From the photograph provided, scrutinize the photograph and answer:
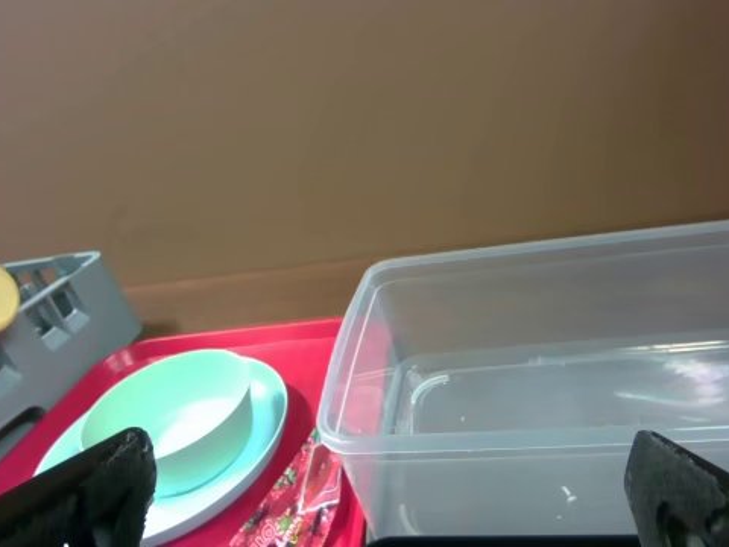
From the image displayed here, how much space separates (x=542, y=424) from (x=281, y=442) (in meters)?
0.18

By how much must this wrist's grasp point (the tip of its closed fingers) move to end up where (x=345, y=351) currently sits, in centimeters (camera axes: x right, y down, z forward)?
(-1.5, 0.9, 18.0)

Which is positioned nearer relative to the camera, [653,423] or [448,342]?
[653,423]

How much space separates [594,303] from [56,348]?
18.02 inches

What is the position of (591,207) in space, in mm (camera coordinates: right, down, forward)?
(266, -77, 561)

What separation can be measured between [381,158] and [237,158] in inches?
6.87

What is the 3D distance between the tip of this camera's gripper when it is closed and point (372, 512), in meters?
0.17

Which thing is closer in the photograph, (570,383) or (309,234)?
(570,383)

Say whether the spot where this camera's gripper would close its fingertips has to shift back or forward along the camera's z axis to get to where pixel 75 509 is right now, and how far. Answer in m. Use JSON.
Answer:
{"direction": "back", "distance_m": 0.021}

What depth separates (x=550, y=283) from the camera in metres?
0.35

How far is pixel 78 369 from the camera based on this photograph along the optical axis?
1.539 ft

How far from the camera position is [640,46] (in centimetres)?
47.7

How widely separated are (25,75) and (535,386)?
0.66m

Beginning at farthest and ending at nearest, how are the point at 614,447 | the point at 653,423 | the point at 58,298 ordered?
the point at 58,298, the point at 653,423, the point at 614,447

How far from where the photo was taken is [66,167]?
0.64 metres

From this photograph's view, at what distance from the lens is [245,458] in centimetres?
33.4

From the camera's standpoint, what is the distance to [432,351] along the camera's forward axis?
39.2 cm

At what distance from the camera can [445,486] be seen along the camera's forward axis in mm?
225

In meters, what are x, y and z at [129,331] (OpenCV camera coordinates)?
(-0.251, 0.063, 0.541)

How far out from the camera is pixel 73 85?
1.933ft

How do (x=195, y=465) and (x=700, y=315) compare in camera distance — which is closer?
(x=195, y=465)

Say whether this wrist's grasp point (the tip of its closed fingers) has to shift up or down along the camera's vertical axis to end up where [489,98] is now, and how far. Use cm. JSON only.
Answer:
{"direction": "up", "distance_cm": 22.4}

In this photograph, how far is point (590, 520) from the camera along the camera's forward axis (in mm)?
224

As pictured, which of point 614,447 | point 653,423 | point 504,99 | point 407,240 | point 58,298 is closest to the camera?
point 614,447

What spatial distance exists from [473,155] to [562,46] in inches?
5.57

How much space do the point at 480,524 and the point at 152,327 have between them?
1.509 ft

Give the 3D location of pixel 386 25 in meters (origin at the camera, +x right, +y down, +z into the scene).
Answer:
(0.023, -0.257, 0.506)
